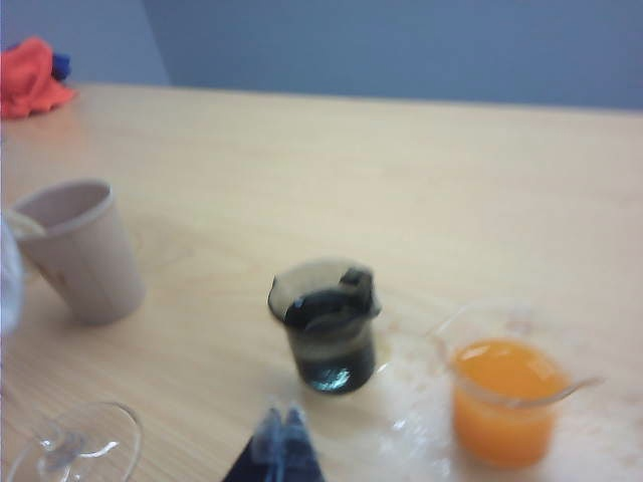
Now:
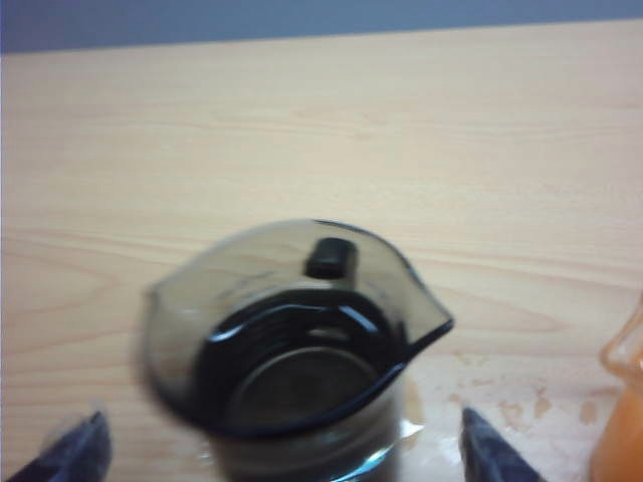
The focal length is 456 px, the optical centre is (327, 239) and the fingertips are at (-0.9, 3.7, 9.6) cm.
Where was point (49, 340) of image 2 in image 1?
[221, 293]
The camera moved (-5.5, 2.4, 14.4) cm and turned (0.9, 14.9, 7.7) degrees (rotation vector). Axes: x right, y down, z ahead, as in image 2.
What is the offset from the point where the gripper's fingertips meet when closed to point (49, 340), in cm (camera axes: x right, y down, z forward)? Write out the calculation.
Same point in image 1: (221, 293)
Lens distortion: small
Without the rotation = (221, 293) rotated by (-0.9, -14.9, -7.7) degrees = (95, 330)
Parallax in x = 95 - 49 = 46 px
Pixels from centre = 95 - 327 = -232 px
Depth = (focal length * move right - pixels from centre * move ahead) / parallax = (456 * (-5.5) - (-232) * 14.4) / 46 = (-2508 - (-3340.8)) / 46 = 832.8 / 46 = 18.1 cm
Right of the camera = (x - centre x) * depth / focal length = (49 - 327) * 18.1 / 456 = -11.0 cm
Down from the camera = (y - centre y) * depth / focal length = (340 - 239) * 18.1 / 456 = 4.0 cm
Offset = (right, down, depth) - fingertips = (-11.0, 4.0, 18.1) - (-0.9, 3.7, 9.6) = (-10.1, 0.3, 8.5) cm
Between the fingers? no
